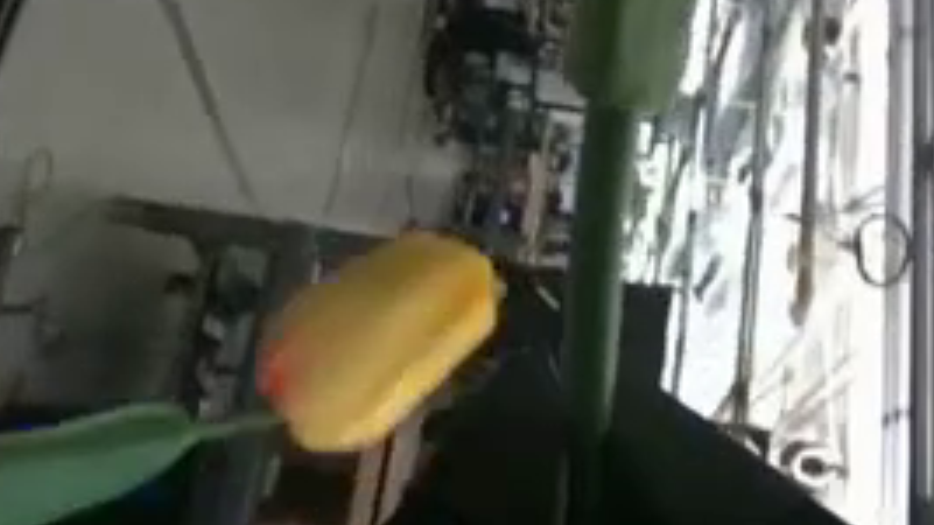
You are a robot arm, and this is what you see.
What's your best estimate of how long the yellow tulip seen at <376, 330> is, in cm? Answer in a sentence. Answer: Judging from the image, the yellow tulip seen at <376, 330> is about 4.6 centimeters long.
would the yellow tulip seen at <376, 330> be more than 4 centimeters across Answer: no
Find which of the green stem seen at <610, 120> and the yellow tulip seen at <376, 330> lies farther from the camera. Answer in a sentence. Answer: Of the green stem seen at <610, 120> and the yellow tulip seen at <376, 330>, the more remote from the camera is the yellow tulip.
